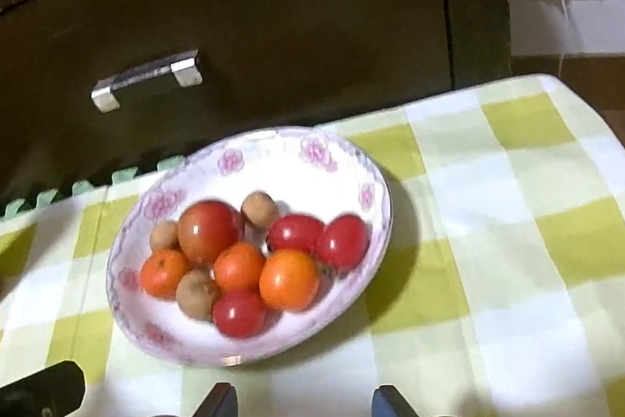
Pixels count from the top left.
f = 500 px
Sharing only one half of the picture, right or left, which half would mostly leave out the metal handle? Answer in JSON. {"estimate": "right"}
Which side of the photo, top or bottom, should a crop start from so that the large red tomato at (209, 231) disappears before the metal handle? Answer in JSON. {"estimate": "bottom"}
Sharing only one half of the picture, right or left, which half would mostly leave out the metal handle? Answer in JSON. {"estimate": "right"}
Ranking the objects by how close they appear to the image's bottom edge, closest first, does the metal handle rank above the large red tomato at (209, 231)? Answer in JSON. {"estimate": "no"}
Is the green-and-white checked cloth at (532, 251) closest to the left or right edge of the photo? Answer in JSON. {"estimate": "right"}
